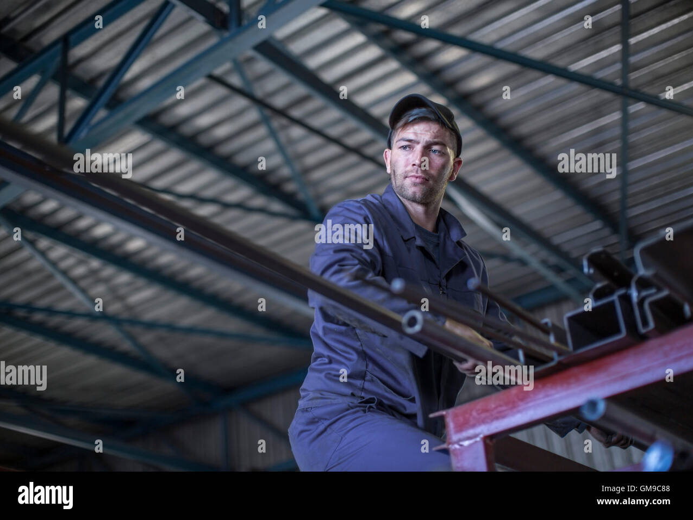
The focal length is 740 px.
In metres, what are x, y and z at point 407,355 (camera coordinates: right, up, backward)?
(0.20, -0.31, -2.44)

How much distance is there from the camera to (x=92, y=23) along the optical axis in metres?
6.67

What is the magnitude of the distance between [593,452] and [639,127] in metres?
5.26

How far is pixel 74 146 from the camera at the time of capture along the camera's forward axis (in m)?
6.40

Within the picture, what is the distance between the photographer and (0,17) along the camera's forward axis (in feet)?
22.3

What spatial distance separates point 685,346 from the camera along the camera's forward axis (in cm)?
161

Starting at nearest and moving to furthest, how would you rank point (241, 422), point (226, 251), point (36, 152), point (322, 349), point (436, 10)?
1. point (36, 152)
2. point (226, 251)
3. point (322, 349)
4. point (436, 10)
5. point (241, 422)

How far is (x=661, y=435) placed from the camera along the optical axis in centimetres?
207

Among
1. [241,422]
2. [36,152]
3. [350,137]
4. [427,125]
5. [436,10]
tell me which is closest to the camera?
[36,152]

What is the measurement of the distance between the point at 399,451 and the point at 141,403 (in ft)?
44.7

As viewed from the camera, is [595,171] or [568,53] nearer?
[568,53]

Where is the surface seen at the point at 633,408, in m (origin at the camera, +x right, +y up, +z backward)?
(0.73, -0.38, -1.89)

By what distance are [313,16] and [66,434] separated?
7.63 metres

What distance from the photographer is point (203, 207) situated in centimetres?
934

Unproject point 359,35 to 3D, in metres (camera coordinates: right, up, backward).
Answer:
(0.12, 2.20, -7.27)

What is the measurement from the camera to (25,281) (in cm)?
1019

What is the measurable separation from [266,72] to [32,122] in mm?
2492

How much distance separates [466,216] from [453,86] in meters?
2.42

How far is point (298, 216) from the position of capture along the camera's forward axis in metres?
9.00

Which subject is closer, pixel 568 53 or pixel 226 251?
pixel 226 251

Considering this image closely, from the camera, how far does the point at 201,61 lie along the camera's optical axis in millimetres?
5953

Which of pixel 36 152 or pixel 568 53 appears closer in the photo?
pixel 36 152
